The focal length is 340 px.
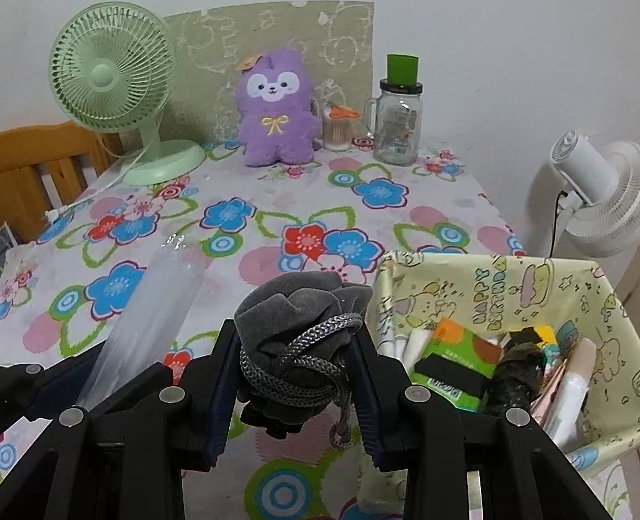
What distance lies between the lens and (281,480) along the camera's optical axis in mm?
199

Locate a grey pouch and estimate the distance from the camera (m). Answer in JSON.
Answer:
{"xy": [296, 335], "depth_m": 0.100}

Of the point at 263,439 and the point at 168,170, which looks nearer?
the point at 263,439

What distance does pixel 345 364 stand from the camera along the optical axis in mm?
103

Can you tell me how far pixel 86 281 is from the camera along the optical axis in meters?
0.343

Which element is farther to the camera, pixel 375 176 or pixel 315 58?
pixel 315 58

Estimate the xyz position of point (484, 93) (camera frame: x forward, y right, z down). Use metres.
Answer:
(0.604, 0.359, -0.347)

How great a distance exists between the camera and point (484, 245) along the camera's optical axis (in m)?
0.394

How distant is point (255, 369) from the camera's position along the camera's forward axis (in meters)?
0.099

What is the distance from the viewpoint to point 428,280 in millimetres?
233

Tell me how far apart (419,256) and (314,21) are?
53.7 centimetres

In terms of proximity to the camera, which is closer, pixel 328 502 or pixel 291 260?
pixel 328 502

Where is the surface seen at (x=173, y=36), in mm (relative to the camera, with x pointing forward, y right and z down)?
(520, -282, -442)

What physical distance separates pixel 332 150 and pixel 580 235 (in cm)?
57.2

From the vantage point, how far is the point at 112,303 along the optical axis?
1.049ft

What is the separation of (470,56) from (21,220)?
1260 millimetres

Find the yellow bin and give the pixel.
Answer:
(628, 335)

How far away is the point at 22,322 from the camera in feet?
0.929

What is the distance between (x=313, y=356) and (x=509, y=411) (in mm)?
59
